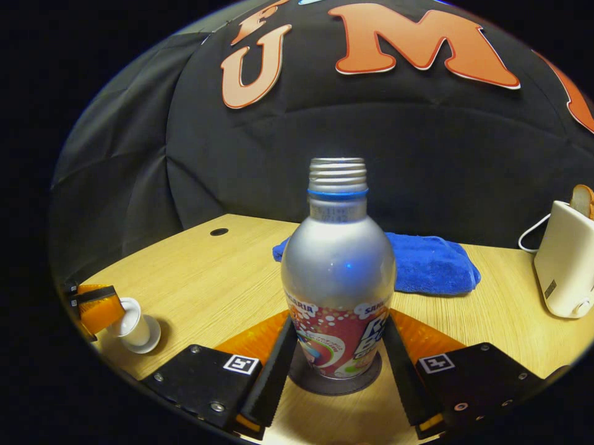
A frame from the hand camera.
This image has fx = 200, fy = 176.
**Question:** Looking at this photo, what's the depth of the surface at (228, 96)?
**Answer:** Approx. 46.2 centimetres

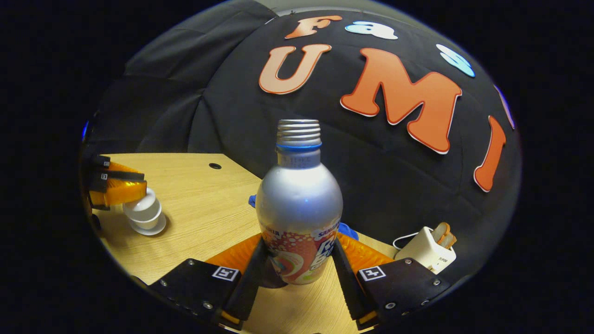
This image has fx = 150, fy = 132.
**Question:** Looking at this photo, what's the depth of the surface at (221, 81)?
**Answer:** Approx. 56.4 centimetres

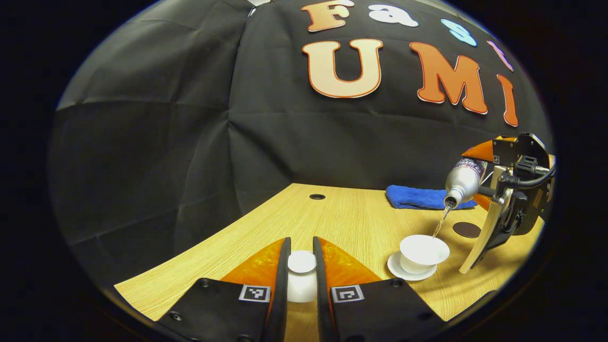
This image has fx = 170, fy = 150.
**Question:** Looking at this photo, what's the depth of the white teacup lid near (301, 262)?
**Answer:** Approx. 10.2 centimetres

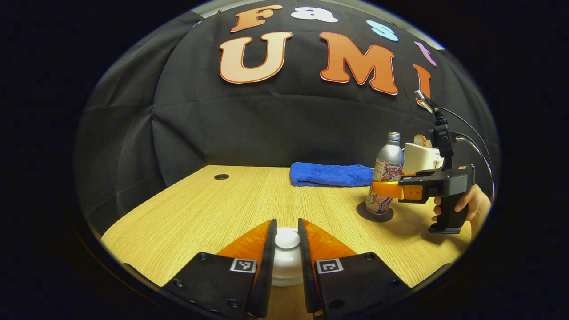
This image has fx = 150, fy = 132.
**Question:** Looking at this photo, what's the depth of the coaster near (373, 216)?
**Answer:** Approx. 25.1 centimetres

